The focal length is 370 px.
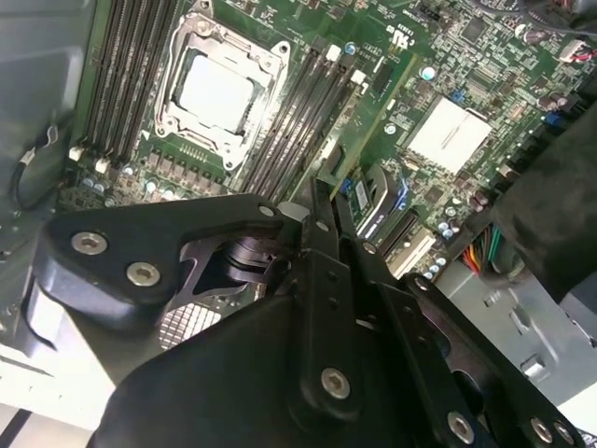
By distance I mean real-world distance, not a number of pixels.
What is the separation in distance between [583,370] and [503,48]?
0.197m

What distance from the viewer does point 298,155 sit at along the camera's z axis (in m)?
0.281

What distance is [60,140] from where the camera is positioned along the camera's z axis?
0.906 ft

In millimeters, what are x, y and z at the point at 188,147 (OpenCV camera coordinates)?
(-83, -57, 283)

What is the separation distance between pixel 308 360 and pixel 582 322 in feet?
0.635

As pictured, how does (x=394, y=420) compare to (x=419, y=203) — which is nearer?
(x=394, y=420)

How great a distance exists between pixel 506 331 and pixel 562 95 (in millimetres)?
165

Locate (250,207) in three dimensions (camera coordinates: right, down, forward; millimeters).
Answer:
(-15, -4, 116)

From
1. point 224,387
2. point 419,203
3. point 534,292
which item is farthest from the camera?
point 419,203

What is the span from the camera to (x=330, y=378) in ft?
0.215

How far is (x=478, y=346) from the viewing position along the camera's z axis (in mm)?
102

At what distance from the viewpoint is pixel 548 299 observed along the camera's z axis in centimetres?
22.7

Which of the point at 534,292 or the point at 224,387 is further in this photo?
the point at 534,292

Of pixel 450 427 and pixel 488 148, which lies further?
pixel 488 148

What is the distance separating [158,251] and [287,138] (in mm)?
207

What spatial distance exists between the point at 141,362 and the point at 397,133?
0.244 meters

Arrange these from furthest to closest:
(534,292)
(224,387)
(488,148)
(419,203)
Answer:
(419,203) > (488,148) > (534,292) > (224,387)

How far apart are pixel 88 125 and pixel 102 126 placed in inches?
0.43

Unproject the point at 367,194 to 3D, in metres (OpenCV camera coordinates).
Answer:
(0.045, -0.017, 0.240)

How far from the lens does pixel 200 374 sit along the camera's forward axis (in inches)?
2.47

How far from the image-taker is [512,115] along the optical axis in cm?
25.9

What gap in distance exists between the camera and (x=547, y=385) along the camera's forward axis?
207mm

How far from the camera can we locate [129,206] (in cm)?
8.9
